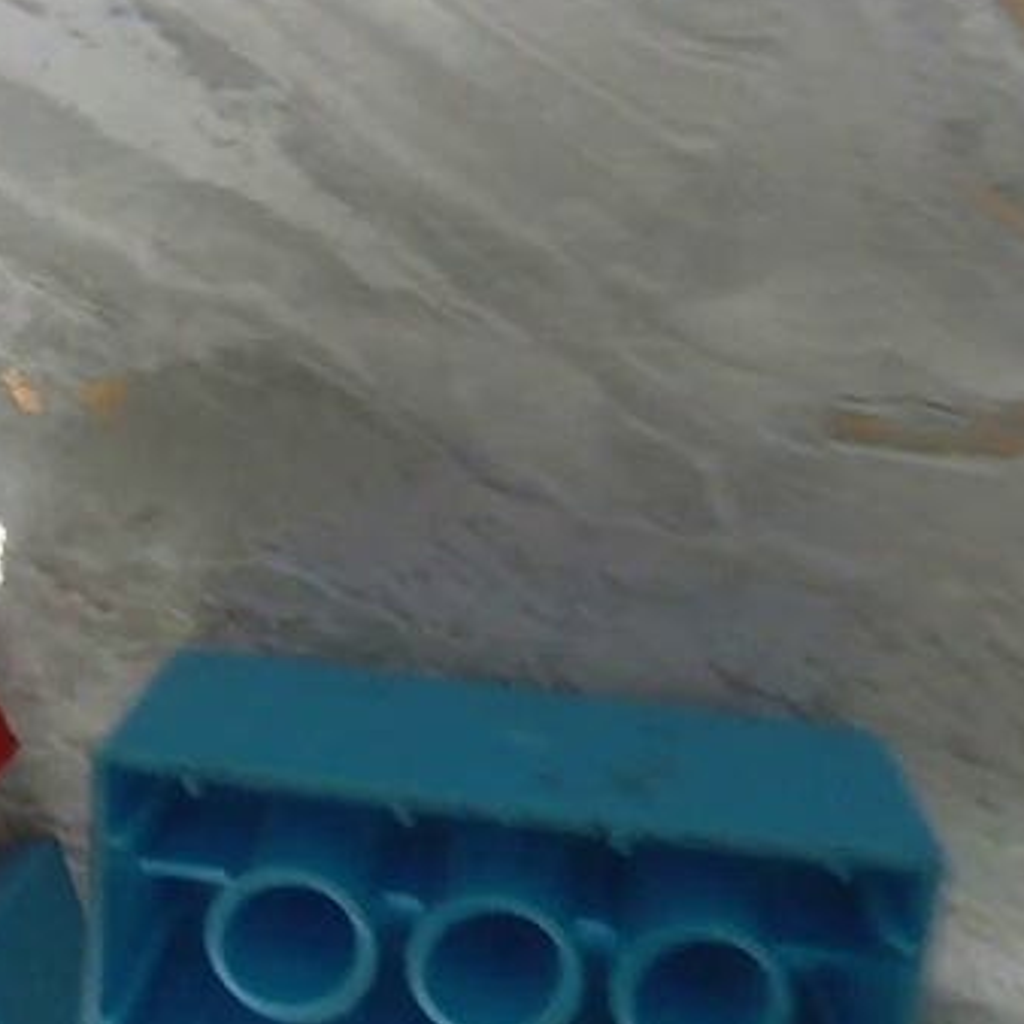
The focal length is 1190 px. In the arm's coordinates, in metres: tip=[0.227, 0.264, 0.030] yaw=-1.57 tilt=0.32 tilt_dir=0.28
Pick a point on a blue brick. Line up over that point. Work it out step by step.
Blue brick: pixel (377, 883)
Going straight down, the gripper lands at: (484, 815)
Gap right in the picture ≈ -0.008 m
Gap up in the picture ≈ -0.004 m
Picture right, in the arm's axes = (cos(yaw), sin(yaw)) = (cos(-1.57), sin(-1.57)) = (0.001, -1.000)
Picture up, in the arm's axes = (-sin(yaw), cos(yaw)) = (1.000, 0.001)
Move = gap right × picture right + gap up × picture up = -0.008 × (0.001, -1.000) + (-0.004) × (1.000, 0.001) = (-0.004, 0.008) m
Target = tip + move = (0.227, 0.264) + (-0.004, 0.008) = (0.223, 0.272) m
Length of the move = √((-0.004)² + 0.008²) = 0.009 m
Already lined up (within 0.02 m)? 0.009 < 0.02, so yes
